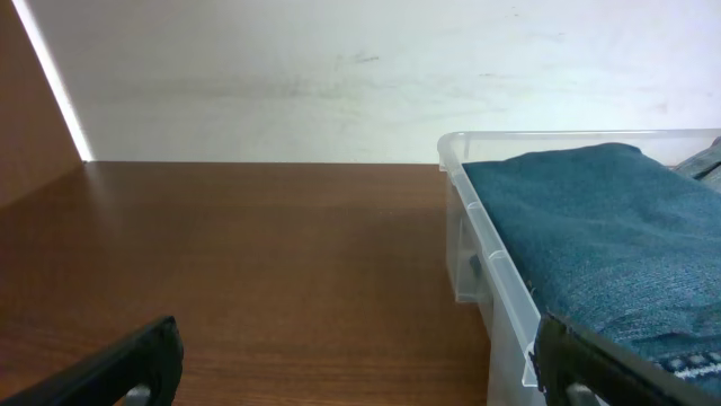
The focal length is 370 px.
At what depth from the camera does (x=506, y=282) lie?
0.574 feet

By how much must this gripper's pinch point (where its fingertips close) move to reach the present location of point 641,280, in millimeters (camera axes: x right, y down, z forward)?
(132, 2, 74)

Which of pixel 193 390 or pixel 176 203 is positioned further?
pixel 176 203

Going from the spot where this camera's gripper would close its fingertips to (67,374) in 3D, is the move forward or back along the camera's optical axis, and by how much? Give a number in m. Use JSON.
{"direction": "back", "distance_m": 0.031}

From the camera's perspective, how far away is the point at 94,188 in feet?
1.900

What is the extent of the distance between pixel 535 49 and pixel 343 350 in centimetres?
51.0

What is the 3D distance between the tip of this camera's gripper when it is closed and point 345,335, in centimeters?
23.3

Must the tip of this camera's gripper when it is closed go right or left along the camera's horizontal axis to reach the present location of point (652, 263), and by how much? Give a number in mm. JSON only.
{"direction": "right", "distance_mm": 144}

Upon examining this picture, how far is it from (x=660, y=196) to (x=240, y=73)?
1.870ft

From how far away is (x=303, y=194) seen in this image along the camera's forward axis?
54.6cm

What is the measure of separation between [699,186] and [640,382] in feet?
0.955

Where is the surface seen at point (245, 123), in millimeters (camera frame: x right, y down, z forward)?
(-202, -139, 633)

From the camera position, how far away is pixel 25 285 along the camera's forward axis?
1.243ft

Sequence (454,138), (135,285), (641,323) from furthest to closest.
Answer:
1. (135,285)
2. (454,138)
3. (641,323)

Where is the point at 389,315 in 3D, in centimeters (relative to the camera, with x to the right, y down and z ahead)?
(2.5, 10.1, 33.2)

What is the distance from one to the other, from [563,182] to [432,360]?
174 millimetres

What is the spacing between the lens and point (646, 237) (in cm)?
21.1

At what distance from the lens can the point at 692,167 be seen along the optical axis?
1.092 feet

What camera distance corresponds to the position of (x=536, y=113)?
1.927ft

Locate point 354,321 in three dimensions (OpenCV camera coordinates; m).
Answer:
(-0.006, 0.105, 0.327)

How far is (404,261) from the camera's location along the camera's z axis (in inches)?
15.80

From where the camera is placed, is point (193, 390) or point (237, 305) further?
point (237, 305)

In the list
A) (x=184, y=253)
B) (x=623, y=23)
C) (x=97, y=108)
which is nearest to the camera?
(x=184, y=253)

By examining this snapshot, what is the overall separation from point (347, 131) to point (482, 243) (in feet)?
1.488

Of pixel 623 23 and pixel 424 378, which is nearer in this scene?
pixel 424 378

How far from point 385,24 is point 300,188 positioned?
0.914 ft

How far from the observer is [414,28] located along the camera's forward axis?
546 mm
